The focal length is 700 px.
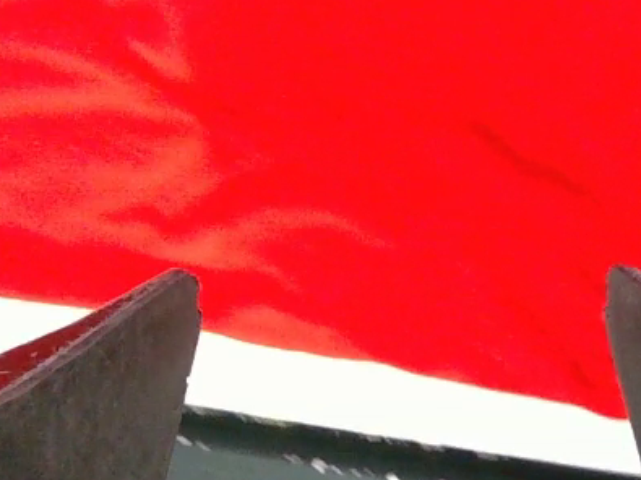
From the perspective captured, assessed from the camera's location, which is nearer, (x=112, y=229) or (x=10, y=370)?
(x=10, y=370)

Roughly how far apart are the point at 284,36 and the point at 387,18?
3.6cm

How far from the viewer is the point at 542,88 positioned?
0.647ft

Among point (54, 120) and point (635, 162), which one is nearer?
point (635, 162)

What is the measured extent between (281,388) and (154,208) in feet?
0.28

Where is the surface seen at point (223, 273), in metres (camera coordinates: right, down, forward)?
(-0.036, 0.012, 0.271)

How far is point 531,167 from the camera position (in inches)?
8.16

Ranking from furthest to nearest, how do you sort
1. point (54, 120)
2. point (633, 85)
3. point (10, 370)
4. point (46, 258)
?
point (46, 258) > point (54, 120) > point (633, 85) > point (10, 370)

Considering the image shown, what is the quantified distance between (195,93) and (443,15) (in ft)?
0.31

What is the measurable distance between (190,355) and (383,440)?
14.5 cm

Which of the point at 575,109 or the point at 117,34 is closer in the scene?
the point at 575,109

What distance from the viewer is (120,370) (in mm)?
114

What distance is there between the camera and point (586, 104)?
19.4cm

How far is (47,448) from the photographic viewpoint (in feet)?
0.30

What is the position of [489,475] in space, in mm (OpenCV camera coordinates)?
(64, 88, 260)

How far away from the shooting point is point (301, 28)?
0.22 m

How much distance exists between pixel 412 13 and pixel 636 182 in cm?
8.4

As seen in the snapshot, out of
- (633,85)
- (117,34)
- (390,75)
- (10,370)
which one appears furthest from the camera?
(117,34)

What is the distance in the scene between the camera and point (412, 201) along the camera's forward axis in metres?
0.23

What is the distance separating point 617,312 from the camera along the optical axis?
0.14 metres

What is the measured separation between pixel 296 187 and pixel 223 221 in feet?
0.11

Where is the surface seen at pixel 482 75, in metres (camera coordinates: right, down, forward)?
(0.049, -0.049, 0.203)

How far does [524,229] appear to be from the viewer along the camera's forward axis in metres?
0.21
